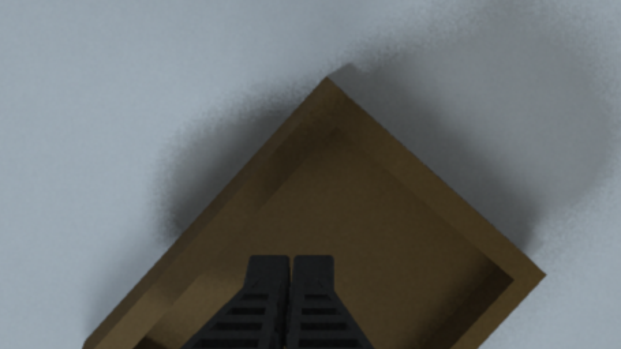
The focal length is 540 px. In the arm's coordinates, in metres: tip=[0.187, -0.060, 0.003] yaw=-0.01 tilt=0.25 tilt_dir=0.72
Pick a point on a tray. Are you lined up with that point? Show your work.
Tray: pixel (347, 217)
Where the gripper would land: (283, 232)
Error right in the picture ≈ 0.019 m
Error up in the picture ≈ 0.003 m
Picture right, in the arm's axes = (cos(yaw), sin(yaw)) = (cos(-0.01), sin(-0.01)) = (1.000, -0.010)
Picture up, in the arm's axes = (-sin(yaw), cos(yaw)) = (0.010, 1.000)
Move = error right * picture right + error up * picture up = 0.019 * (1.000, -0.010) + 0.003 * (0.010, 1.000) = (0.019, 0.003) m
Target = tip + move = (0.187, -0.060) + (0.019, 0.003) = (0.206, -0.057) m
Length of the move = sqrt(0.019^2 + 0.003^2) = 0.019 m
Lined up (within 0.02 m)? 0.019 < 0.02, so yes
